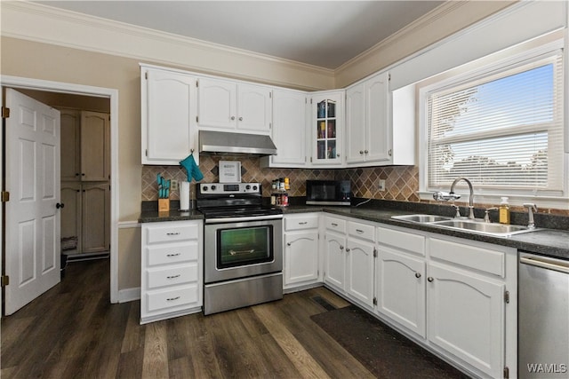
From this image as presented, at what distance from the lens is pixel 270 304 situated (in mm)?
2594

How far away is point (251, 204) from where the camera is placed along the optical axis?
3.12m

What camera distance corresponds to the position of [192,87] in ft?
8.75

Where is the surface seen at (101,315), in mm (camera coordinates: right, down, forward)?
(-1618, 1118, 2371)

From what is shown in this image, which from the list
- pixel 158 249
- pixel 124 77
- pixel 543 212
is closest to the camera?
pixel 543 212

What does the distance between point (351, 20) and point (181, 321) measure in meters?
3.13

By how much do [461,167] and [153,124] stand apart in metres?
2.84

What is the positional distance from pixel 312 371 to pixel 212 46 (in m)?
3.22

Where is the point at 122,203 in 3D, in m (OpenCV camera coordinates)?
(-1.62, 0.14, 2.67)

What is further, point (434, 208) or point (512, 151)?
point (434, 208)

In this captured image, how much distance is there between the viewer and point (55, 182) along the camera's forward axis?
302 cm

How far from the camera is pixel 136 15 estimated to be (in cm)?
248

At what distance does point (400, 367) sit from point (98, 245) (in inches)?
170

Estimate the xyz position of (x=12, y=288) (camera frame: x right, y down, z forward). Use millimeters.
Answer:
(-2421, 880, 2387)

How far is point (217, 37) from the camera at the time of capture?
2873mm

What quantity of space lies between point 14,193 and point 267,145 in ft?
7.67

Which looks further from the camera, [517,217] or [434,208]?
[434,208]

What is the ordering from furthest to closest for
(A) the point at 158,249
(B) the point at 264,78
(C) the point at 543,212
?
1. (B) the point at 264,78
2. (A) the point at 158,249
3. (C) the point at 543,212

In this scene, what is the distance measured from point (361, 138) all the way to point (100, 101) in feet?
12.8

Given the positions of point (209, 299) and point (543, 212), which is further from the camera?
point (209, 299)

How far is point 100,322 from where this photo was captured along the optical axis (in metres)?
2.25

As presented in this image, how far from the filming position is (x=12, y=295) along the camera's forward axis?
93.4 inches

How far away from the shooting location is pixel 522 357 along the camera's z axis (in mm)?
1354
